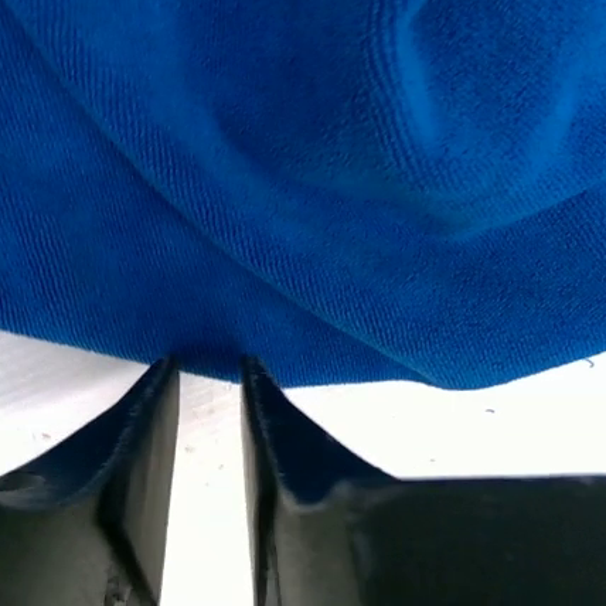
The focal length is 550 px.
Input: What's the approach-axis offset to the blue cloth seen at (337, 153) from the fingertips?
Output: That'd be 0.9 centimeters.
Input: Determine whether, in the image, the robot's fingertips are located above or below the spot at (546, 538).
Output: In the image, the robot's fingertips are above the spot at (546, 538).
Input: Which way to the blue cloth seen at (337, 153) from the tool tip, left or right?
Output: Right for the blue cloth seen at (337, 153).
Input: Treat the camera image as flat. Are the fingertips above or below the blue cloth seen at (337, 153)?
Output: The fingertips appear below the blue cloth seen at (337, 153) in the camera image.
